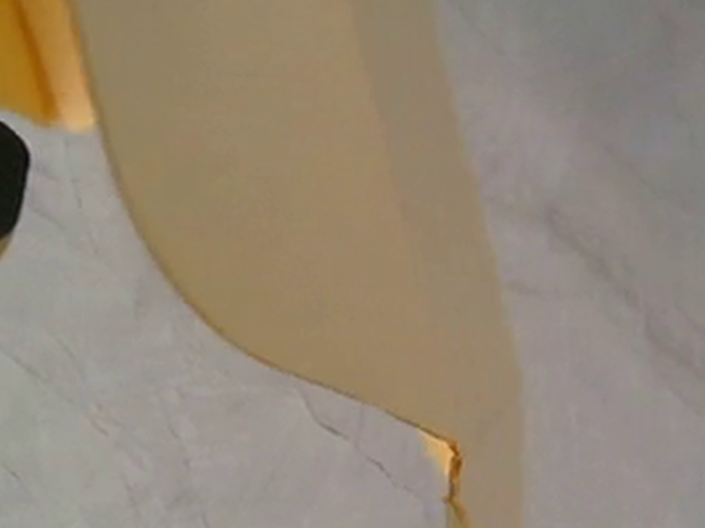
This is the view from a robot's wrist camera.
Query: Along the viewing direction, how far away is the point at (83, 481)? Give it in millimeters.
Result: 397 millimetres
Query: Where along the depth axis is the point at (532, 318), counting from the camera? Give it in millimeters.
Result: 422 millimetres
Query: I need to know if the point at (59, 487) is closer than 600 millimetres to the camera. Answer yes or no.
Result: Yes
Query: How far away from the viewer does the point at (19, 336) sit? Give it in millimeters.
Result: 401 millimetres
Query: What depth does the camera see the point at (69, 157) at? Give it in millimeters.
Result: 409 millimetres
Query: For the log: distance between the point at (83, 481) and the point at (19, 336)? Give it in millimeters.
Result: 60 millimetres
